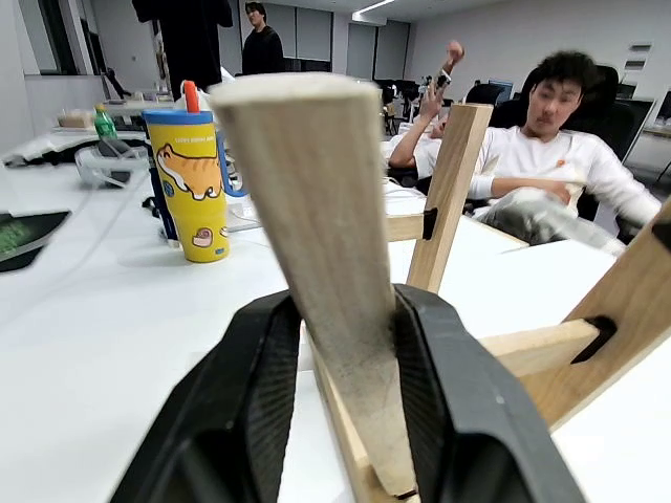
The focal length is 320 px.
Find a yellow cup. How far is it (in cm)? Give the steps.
Pixel: (182, 136)
Edges: (162, 190), (220, 176)
Size in pixels = sqrt((220 - 162)^2 + (190 - 176)^2) = 60 px
Actual size: about 7.6 cm
Depth = focal length * actual size / size in pixels = 320 * 7.6 / 60 = 40.5 cm
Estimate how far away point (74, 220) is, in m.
0.57
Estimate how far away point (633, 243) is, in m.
0.14
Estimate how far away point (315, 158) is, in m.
0.06
